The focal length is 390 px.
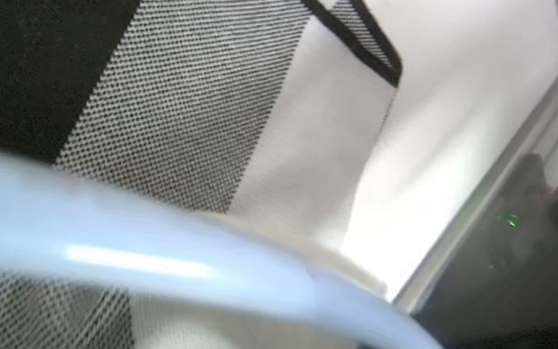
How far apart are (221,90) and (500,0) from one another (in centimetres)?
31.4

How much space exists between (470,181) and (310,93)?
200 millimetres

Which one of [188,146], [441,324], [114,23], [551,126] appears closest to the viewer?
[441,324]

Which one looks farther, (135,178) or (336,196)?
(336,196)

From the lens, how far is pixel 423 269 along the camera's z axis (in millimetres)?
297

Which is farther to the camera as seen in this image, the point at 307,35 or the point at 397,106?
the point at 397,106

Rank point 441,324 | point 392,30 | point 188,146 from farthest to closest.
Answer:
point 392,30 → point 188,146 → point 441,324

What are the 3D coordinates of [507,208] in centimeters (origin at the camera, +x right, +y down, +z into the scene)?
(19.6, 2.6, 37.2)

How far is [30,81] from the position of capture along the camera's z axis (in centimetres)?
11.6

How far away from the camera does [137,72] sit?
0.457 feet

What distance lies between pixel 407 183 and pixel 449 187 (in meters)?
0.06

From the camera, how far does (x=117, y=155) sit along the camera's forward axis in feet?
0.45

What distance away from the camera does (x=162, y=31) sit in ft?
0.47

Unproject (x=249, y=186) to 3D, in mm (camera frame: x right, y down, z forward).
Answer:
(-14, 5, 178)

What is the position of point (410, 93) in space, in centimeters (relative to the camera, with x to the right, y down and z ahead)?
(8.6, -5.2, 27.3)

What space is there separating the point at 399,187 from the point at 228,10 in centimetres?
16.1

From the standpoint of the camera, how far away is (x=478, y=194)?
349 millimetres

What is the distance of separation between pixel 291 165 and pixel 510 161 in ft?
0.92

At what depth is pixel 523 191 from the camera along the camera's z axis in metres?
0.39

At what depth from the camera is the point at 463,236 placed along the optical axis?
0.33m

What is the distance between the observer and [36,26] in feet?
0.38

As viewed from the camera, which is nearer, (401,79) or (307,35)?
(307,35)

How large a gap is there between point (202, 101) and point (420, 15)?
19.1cm
